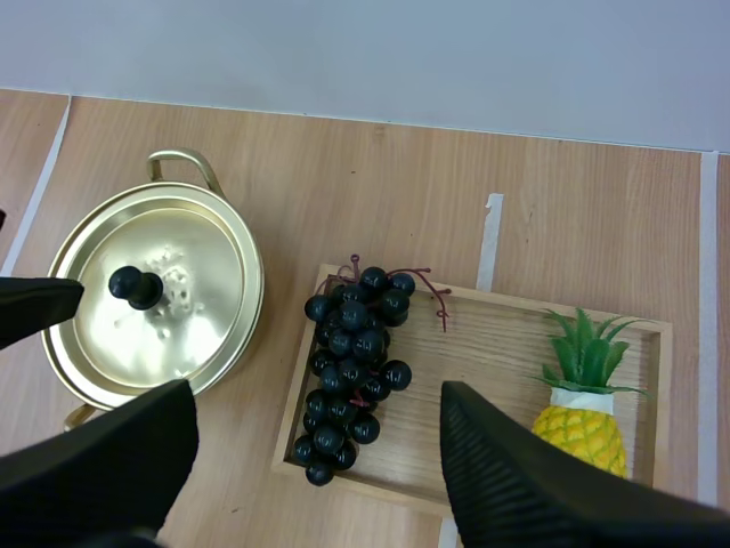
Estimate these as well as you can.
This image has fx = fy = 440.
- To drag the pineapple away from the black knob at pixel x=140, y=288, should I pull it rightward in the picture?
= yes
- If this photo were rotated a quarter turn counterclockwise, would the pineapple end up below or above the black knob?
= above
- Is it a mistake to think the black knob is larger in real life than the lid?
= yes
- If an opening were sized for the black knob but the lid needed to pass through, would it be too narrow or too wide?
= too narrow
- If you stood in front of the camera looking at it, would the lid be on your right?
= yes
- Would you need to subtract from the lid's x-coordinate to reach the centre's x?
= no
